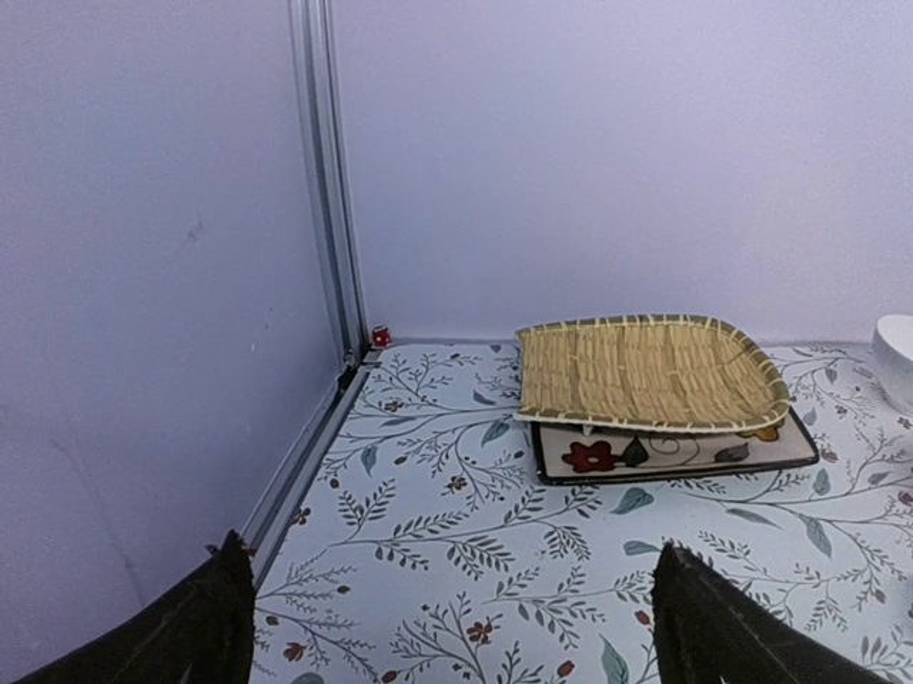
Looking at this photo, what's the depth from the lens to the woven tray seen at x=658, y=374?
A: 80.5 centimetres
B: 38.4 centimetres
B
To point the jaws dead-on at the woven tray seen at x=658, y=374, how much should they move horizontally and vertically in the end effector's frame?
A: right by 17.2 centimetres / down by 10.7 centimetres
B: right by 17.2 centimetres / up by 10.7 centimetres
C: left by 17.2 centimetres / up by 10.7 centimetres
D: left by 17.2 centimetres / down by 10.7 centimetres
A
